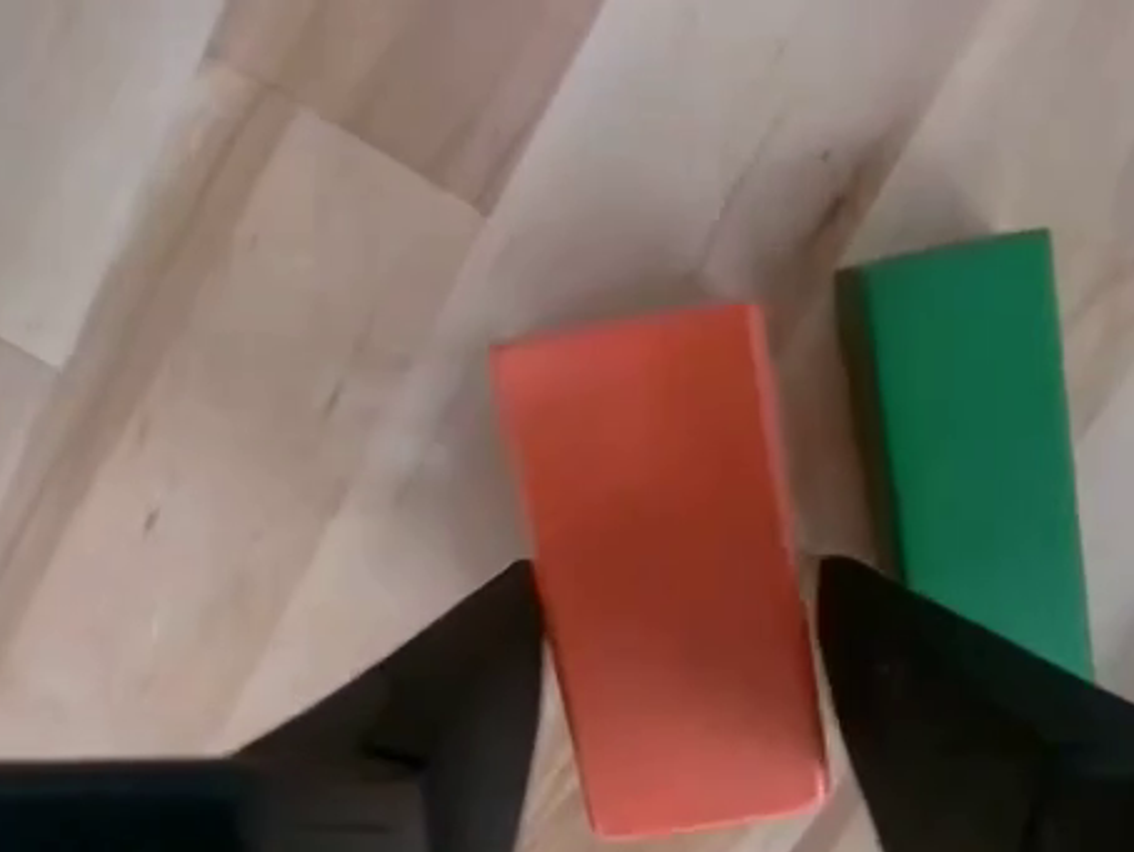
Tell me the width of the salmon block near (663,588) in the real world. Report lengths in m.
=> Edge to edge, the salmon block near (663,588) spans 0.029m.
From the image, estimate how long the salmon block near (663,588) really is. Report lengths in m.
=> The longest side of the salmon block near (663,588) is approximately 0.061m.
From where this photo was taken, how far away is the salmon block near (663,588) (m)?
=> Measured from the camera, the salmon block near (663,588) is 0.090m away.
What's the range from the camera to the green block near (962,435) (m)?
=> Judging by eye, the green block near (962,435) is 0.103m from the camera.
